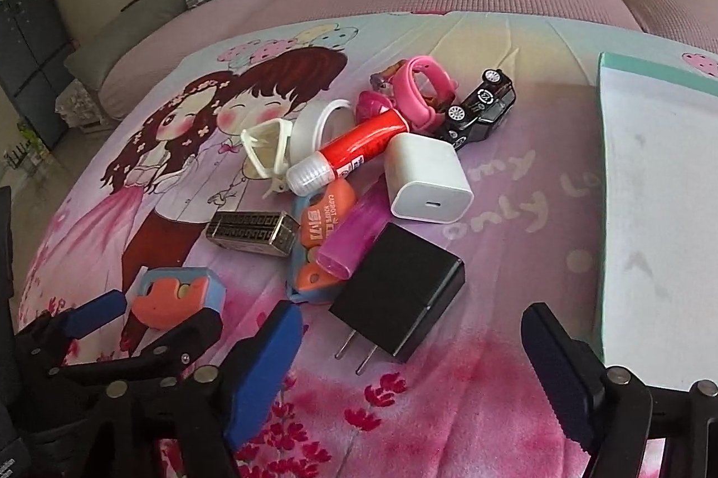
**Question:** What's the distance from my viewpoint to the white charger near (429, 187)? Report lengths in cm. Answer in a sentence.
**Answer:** From the viewpoint of this photo, the white charger near (429, 187) is 16.9 cm away.

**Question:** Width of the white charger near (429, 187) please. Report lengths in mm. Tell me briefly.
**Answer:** The white charger near (429, 187) measures 44 mm across.

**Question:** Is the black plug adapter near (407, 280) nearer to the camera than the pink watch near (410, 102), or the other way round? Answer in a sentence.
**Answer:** Of the pink watch near (410, 102) and the black plug adapter near (407, 280), the shallower in depth is the black plug adapter.

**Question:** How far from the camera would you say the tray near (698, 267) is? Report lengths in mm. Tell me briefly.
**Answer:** The tray near (698, 267) sits 135 mm from the camera.

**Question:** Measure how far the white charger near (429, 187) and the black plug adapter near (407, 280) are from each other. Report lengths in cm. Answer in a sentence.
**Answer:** A straight line from the white charger near (429, 187) to the black plug adapter near (407, 280) would be 4.9 cm long.

